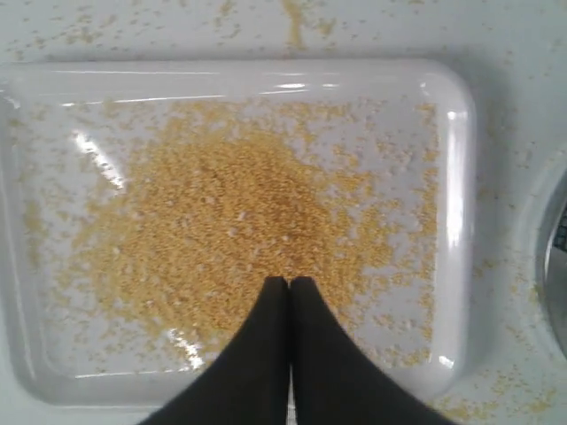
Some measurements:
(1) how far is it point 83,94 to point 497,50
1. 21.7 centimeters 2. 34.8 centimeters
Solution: 1
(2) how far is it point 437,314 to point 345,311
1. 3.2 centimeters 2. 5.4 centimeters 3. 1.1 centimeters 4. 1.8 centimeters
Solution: 2
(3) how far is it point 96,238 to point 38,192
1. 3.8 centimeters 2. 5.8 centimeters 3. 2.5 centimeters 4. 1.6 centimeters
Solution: 1
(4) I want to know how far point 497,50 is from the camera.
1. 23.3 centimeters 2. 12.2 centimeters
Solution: 1
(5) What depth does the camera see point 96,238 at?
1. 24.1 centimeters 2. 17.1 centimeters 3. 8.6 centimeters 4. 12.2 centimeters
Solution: 1
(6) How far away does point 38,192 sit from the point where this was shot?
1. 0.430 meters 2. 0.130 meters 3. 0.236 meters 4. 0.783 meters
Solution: 3
